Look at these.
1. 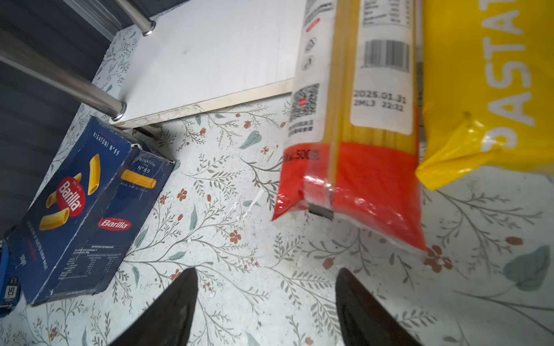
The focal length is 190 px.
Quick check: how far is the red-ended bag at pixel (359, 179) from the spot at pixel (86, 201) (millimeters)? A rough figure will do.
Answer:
Around 304 millimetres, point to point.
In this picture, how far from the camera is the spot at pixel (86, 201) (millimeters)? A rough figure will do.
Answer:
Somewhere near 239 millimetres.
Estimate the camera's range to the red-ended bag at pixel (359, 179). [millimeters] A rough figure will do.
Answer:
The depth is 107 millimetres.
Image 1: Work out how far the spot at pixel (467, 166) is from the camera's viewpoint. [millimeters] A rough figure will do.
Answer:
That's 92 millimetres.
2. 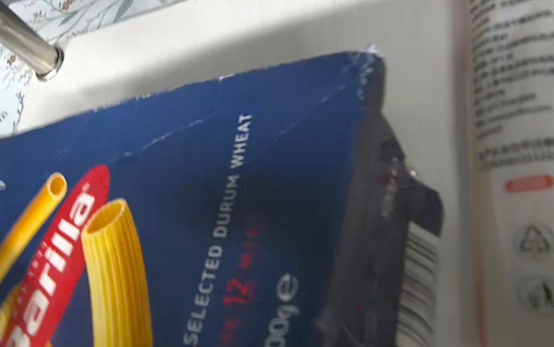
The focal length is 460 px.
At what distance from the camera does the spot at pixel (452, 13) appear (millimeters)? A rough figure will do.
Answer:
250 millimetres from the camera.
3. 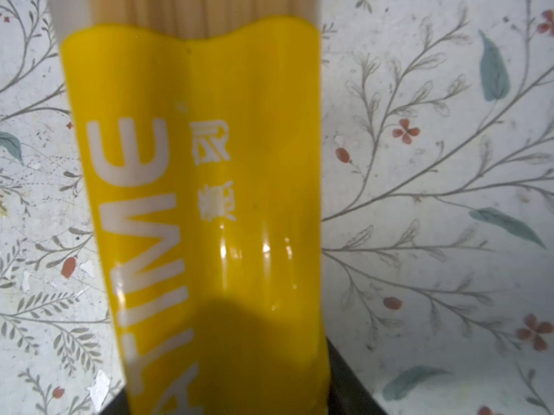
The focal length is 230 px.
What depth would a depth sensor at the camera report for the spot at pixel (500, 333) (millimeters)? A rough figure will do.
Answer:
124 millimetres or so.
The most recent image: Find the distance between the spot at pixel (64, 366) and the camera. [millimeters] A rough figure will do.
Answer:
Maybe 109 millimetres.
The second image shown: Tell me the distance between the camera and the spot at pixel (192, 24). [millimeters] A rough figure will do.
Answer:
302 millimetres from the camera.
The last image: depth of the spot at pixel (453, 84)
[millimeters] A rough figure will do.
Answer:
130 millimetres.
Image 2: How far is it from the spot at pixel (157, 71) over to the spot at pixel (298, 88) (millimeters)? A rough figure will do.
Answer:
Looks like 191 millimetres.
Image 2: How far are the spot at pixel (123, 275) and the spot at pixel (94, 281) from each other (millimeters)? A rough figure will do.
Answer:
The distance is about 12 millimetres.
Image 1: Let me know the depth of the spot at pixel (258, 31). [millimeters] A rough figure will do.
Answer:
About 217 millimetres.
